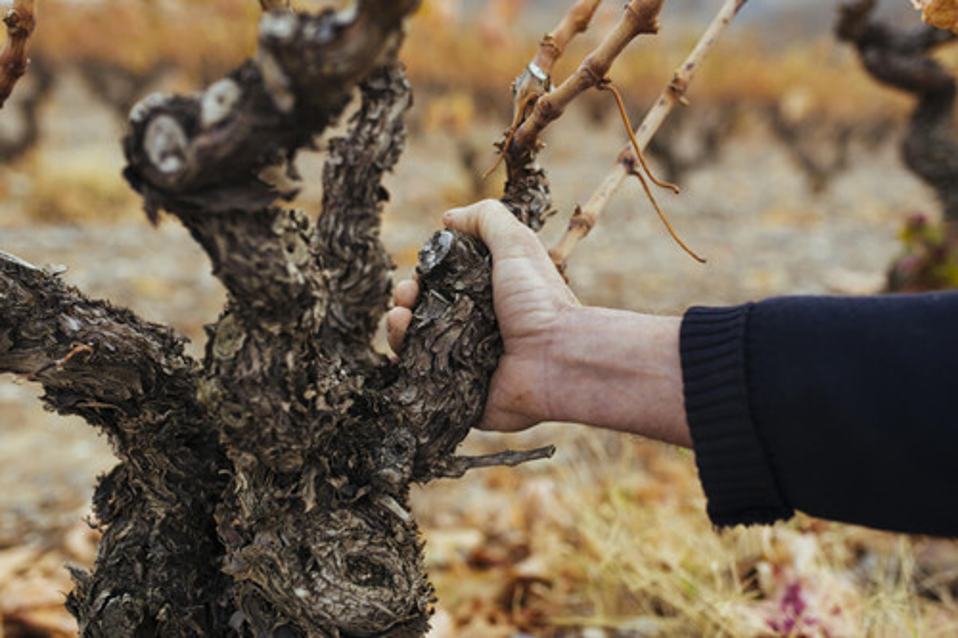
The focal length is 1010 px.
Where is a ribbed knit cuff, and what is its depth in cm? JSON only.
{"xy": [727, 420], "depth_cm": 52.0}
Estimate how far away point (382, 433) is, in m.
0.592
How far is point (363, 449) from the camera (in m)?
0.591
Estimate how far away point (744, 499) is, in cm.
52.8
